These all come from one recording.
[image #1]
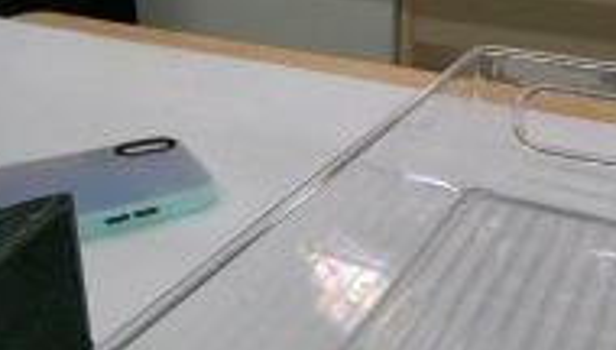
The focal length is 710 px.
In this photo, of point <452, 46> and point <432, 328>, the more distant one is point <452, 46>.
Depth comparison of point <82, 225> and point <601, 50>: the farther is point <601, 50>.
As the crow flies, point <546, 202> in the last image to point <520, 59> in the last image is 71 mm.
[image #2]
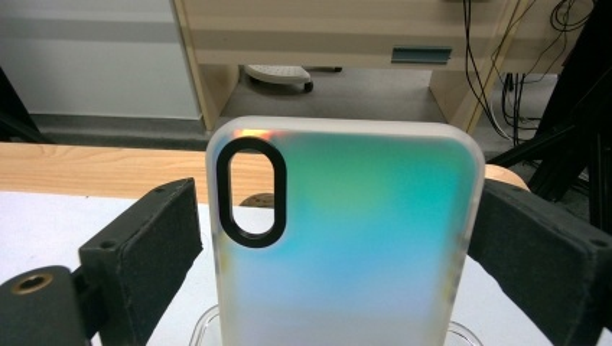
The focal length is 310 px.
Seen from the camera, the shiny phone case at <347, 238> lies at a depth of 78 mm.
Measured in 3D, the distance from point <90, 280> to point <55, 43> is 1608 mm.
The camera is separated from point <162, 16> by 1147 mm.
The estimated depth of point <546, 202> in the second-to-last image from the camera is 328 mm.
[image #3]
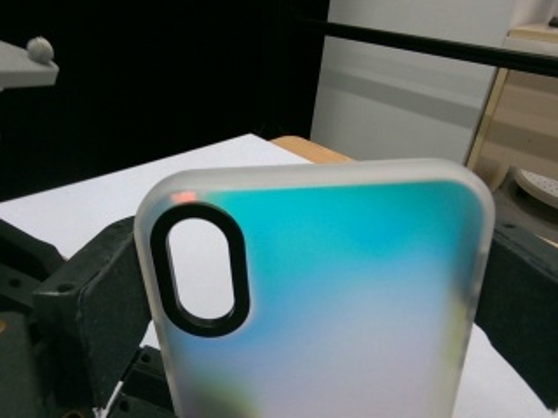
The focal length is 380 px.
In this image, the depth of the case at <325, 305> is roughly 73 mm.
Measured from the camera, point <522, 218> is 1641 mm away.
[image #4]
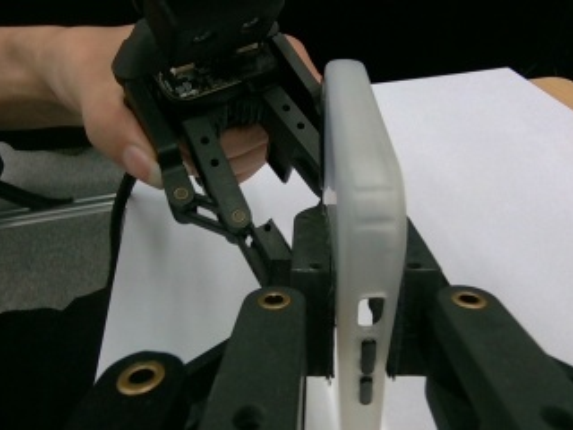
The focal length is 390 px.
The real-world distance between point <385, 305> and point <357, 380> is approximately 23 mm.
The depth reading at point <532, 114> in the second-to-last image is 1226 mm.
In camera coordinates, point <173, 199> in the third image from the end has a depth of 80 mm.
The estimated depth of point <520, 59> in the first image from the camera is 303 mm.
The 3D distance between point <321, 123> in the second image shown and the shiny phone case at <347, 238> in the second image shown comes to 30 mm.
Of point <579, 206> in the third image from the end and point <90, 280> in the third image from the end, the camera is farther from point <579, 206> in the third image from the end.
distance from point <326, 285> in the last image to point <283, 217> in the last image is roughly 254 mm
